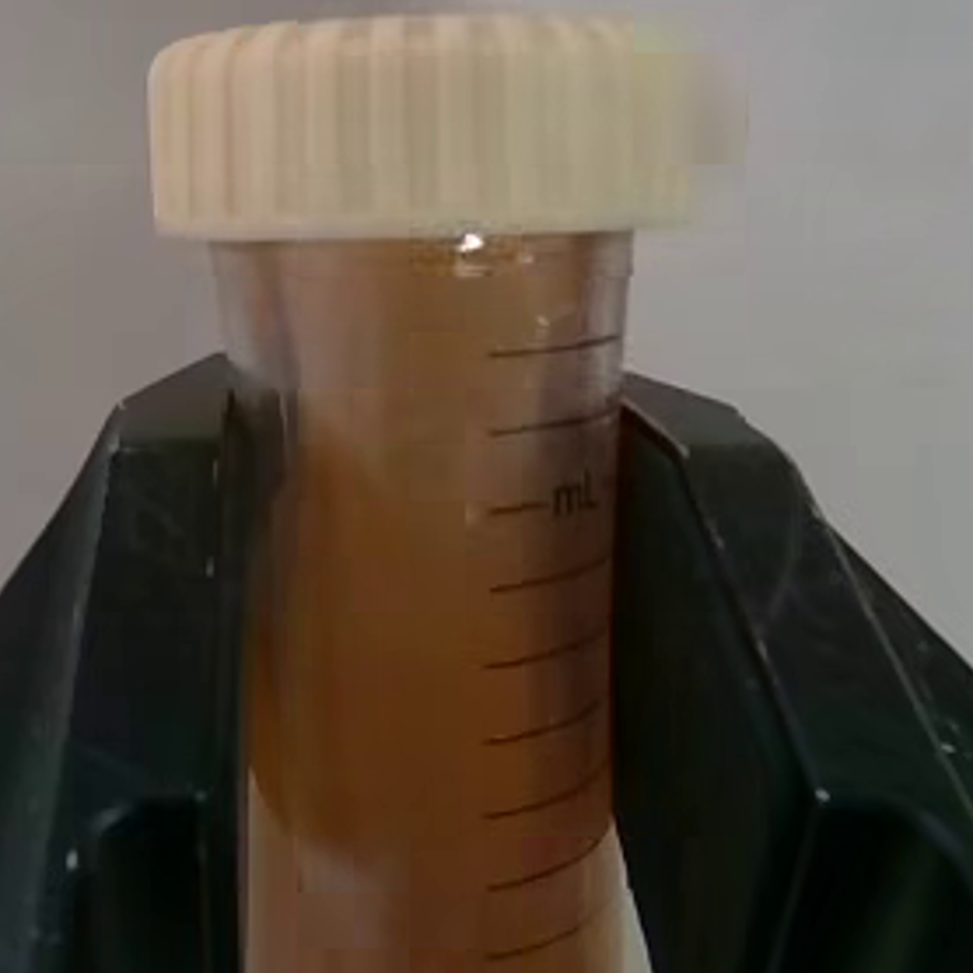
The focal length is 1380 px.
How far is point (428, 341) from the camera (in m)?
0.081
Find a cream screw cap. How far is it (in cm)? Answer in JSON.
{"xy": [348, 124], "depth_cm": 8.0}
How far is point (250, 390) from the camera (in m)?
0.089
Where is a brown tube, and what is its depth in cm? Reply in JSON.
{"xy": [425, 376], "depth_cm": 8.1}
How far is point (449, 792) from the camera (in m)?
0.083
